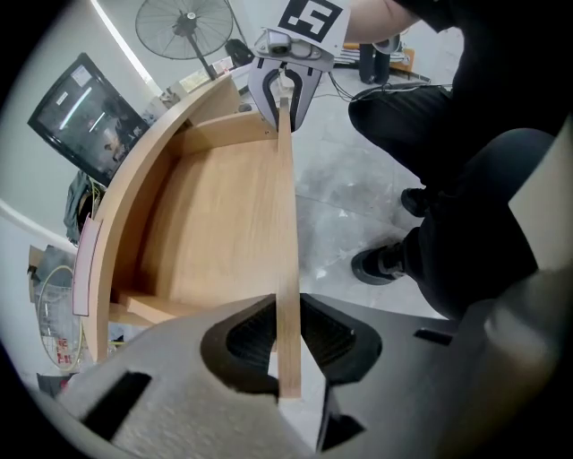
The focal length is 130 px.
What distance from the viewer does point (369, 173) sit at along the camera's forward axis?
0.56 m

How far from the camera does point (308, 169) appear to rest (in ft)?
2.09

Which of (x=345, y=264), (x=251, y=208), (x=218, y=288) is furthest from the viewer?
(x=345, y=264)

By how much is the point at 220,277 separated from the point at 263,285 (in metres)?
0.06

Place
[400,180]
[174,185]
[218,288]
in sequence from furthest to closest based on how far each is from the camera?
[400,180] > [174,185] > [218,288]

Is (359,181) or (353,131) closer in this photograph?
(359,181)

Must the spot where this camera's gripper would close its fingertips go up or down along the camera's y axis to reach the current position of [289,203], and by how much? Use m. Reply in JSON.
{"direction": "up", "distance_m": 0.075}

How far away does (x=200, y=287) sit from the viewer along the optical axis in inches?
5.88

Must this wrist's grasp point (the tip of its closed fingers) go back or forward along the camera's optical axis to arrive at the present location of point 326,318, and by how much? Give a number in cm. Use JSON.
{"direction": "back", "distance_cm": 4.3}

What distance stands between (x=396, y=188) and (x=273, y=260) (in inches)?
26.17

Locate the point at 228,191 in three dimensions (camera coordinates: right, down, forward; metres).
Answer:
(-0.088, -0.056, 0.195)

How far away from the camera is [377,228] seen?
469 mm

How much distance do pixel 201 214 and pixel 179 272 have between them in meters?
0.09

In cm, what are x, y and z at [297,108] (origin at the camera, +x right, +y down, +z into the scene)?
(1.7, -17.6, 16.2)

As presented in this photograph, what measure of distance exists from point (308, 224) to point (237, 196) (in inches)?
14.94

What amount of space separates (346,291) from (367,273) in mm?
97

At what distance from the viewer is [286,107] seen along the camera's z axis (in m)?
0.17

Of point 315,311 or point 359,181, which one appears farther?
point 359,181

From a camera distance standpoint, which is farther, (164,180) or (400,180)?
(400,180)

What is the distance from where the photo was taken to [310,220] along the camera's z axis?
0.54 m

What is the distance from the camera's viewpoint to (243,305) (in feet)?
0.26

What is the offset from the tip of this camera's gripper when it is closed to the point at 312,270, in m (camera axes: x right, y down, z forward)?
(0.084, 0.099, 0.357)

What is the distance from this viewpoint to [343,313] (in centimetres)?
6.4

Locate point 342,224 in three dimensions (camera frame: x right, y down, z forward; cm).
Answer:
(21.9, -1.3, 50.3)

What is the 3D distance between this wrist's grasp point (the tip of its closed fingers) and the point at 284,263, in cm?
3.0

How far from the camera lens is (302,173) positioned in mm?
634

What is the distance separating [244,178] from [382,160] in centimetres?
73.6
